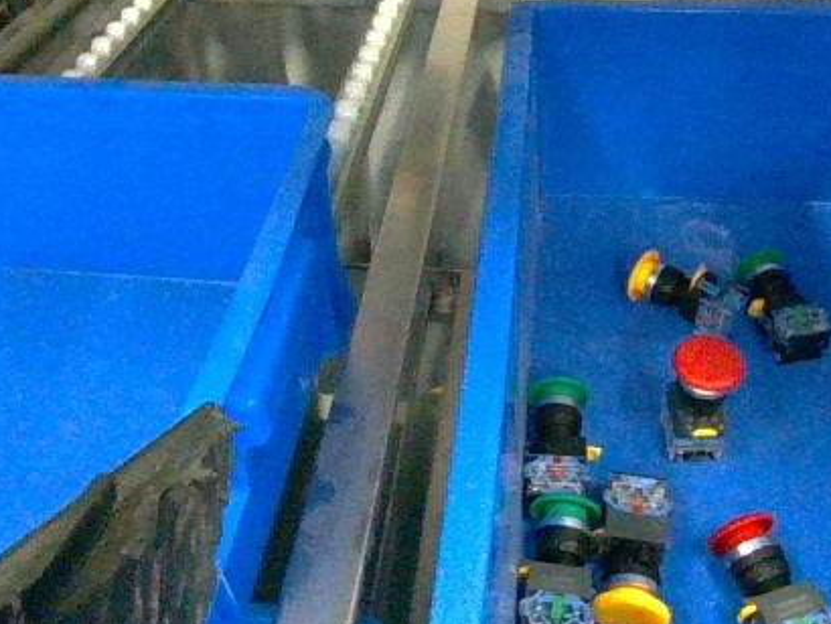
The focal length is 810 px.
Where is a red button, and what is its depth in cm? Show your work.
Location: (708, 363)
Edges: (673, 366), (744, 366)
Size in pixels = 744 - 673 = 71 px
Physical size ≈ 4.2 cm
Distance = focal length * physical size / size in pixels = 810 * 4.2 / 71 = 47.9 cm
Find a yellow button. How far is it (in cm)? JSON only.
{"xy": [651, 278], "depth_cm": 59.2}
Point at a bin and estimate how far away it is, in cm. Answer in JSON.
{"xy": [497, 367], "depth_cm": 33.9}
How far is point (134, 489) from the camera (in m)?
0.081
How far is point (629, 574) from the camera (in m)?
0.402
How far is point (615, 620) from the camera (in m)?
0.395
